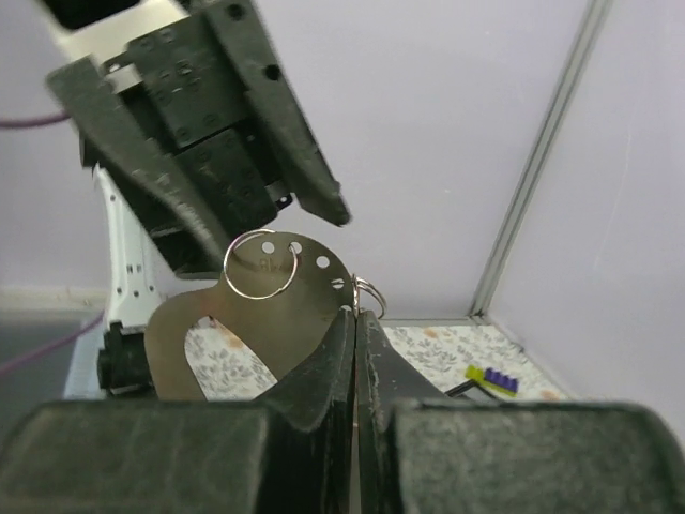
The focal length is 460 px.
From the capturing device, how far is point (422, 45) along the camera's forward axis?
2.654ft

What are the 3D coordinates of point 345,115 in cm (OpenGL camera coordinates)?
(0.5, 25.1, -82.3)

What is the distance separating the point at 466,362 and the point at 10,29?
0.889 m

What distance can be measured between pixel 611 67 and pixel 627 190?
0.766 feet

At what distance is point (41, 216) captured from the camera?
0.744 metres

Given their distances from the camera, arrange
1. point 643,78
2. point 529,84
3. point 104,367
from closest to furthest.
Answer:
1. point 104,367
2. point 643,78
3. point 529,84

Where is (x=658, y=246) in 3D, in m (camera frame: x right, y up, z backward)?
(0.521, 0.017, -0.739)

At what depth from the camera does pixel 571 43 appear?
89.4 centimetres

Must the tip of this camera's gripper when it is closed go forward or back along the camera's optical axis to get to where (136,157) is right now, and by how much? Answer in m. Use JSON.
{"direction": "forward", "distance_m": 0.035}

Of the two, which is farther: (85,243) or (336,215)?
(85,243)

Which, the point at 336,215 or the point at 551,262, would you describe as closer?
the point at 336,215

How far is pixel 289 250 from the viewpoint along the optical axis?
15.3 cm

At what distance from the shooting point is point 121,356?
51.2 cm

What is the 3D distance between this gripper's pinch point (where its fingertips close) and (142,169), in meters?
0.103

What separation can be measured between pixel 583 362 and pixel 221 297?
88.4cm

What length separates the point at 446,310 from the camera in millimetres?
1117

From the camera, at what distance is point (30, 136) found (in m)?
0.691

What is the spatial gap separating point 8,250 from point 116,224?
0.349 meters

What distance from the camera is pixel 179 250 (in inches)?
8.41

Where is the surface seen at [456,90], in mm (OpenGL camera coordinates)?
(215, 313, -866)

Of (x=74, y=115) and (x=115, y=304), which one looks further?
(x=115, y=304)

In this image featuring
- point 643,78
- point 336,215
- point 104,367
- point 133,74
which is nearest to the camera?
point 336,215

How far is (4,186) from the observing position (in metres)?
0.709

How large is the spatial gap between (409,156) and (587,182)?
346 millimetres

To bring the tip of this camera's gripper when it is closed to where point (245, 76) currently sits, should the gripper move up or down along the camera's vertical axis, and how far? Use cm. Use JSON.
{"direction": "up", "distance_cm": 9.7}

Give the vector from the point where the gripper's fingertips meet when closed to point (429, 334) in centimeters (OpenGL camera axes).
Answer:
(17.7, -14.1, -80.4)

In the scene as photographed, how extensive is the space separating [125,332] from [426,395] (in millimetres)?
513
